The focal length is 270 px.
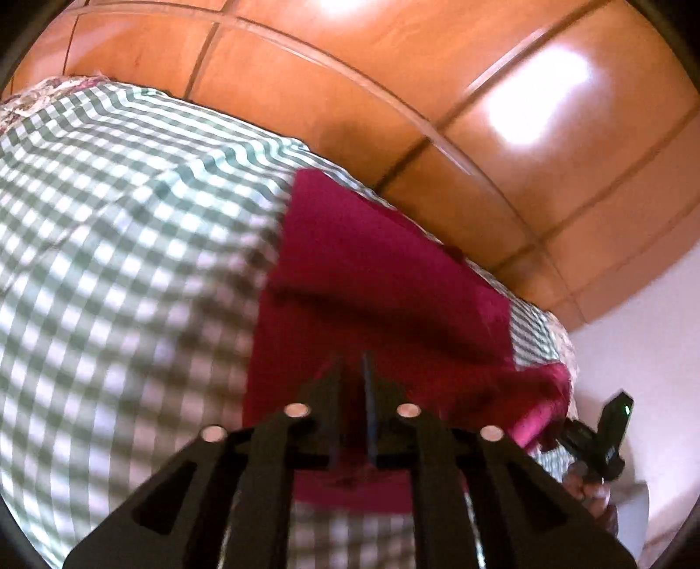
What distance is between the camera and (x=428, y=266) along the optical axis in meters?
0.335

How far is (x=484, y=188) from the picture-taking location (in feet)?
1.474

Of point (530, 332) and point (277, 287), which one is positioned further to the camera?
point (530, 332)

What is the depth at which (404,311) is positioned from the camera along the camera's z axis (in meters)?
0.276

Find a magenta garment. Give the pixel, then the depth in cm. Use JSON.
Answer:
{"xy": [385, 272], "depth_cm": 29.1}

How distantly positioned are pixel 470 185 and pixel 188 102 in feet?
1.705

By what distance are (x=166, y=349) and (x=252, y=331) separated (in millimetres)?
71

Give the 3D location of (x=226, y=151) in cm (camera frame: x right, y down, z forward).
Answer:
(-13.3, -15.4, 24.1)

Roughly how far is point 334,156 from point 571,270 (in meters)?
0.748

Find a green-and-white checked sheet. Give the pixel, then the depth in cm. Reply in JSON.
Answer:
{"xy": [123, 245], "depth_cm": 15.4}

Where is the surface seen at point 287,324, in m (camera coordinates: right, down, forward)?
(-0.050, 0.026, 0.212)

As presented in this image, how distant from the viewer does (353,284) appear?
0.853ft

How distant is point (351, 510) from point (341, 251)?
0.792 feet

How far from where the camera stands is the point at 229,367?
6.81 inches

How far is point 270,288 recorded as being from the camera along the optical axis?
22.0 cm

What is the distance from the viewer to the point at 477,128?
0.354 metres

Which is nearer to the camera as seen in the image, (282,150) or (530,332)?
(282,150)

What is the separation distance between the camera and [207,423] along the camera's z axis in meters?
0.143

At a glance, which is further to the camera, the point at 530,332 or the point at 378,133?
the point at 530,332
